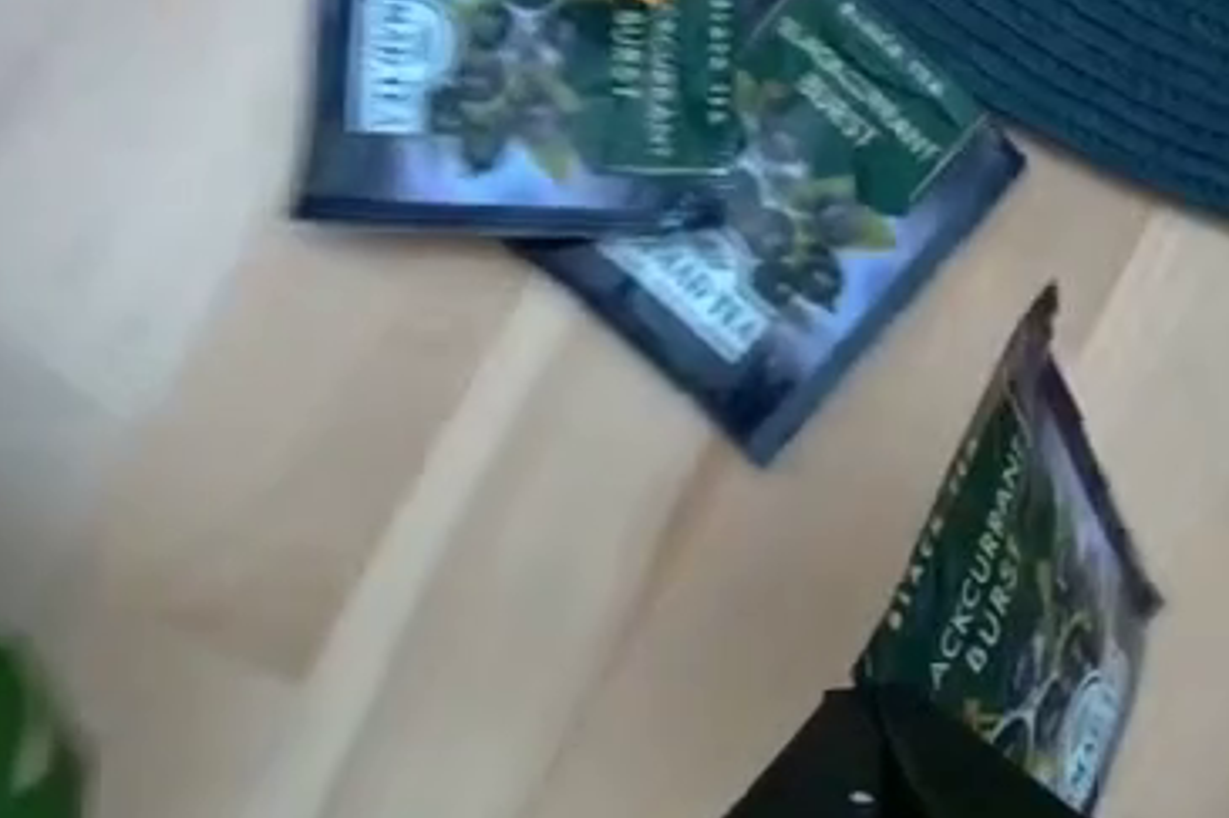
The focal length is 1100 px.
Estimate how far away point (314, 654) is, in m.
0.191
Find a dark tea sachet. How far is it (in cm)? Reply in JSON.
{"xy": [752, 301], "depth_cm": 19.5}
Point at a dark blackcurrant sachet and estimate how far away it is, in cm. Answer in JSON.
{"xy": [526, 116], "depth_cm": 18.9}
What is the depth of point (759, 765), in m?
0.197
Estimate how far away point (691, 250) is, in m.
0.193
